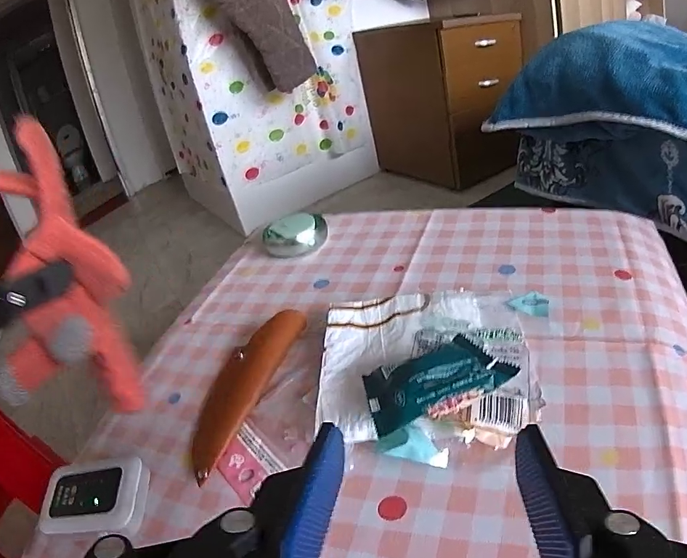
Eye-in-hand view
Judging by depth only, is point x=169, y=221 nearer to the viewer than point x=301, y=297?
no

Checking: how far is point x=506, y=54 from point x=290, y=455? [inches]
58.2 inches

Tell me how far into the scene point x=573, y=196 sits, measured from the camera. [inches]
21.4 inches

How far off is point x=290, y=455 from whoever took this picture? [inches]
9.8 inches

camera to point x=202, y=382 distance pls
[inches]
12.9 inches

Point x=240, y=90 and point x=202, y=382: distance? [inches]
49.9 inches

